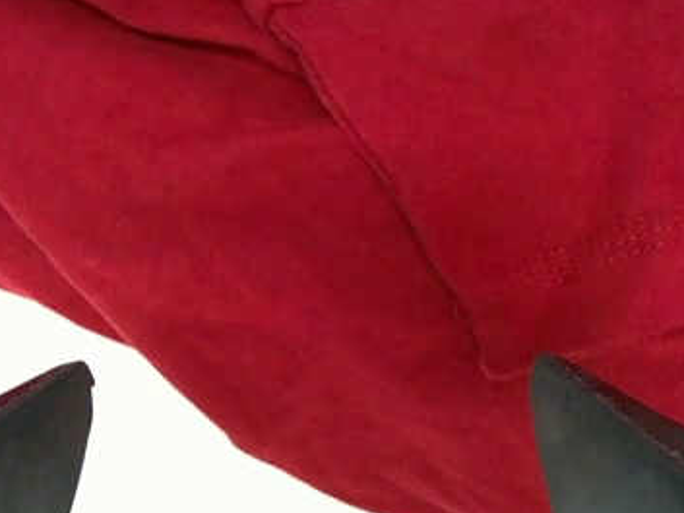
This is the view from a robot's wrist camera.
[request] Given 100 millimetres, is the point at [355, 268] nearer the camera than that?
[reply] no
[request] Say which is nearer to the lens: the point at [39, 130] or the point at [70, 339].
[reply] the point at [39, 130]
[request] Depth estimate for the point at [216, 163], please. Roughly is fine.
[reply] 193 millimetres
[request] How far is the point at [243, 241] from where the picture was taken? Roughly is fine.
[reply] 196 millimetres
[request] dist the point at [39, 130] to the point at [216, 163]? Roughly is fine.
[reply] 49 millimetres
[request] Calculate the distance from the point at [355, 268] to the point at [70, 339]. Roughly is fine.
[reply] 113 millimetres
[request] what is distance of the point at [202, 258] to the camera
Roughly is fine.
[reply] 199 millimetres
